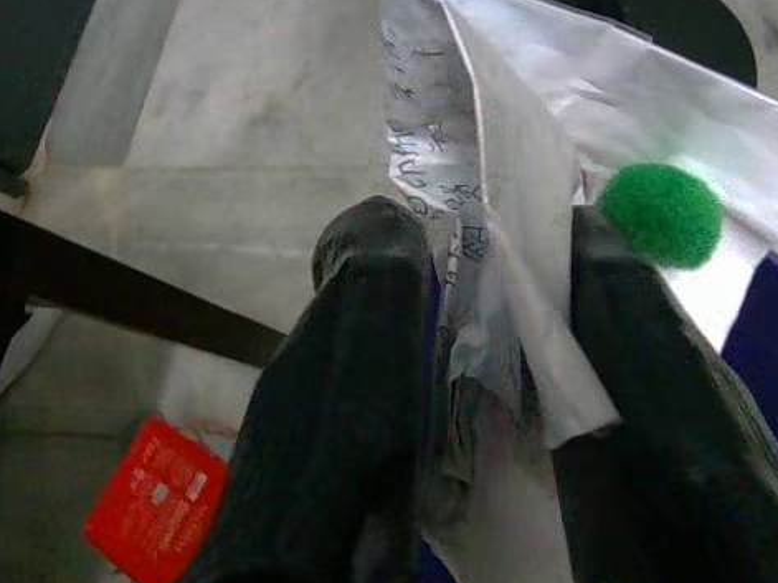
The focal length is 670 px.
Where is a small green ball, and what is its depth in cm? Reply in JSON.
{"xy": [661, 208], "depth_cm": 9.8}
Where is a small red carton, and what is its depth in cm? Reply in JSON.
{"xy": [151, 517], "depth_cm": 58.4}
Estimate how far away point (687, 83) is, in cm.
10.3
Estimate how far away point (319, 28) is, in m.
0.87
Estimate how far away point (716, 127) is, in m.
0.10
